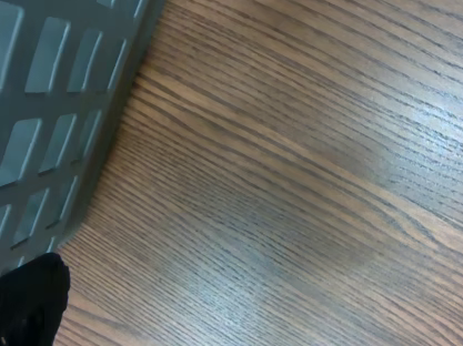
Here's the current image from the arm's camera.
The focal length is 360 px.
Is the gap between the fingertips and the grey plastic basket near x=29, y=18 smaller than 5cm? (yes/no)
Answer:
No.
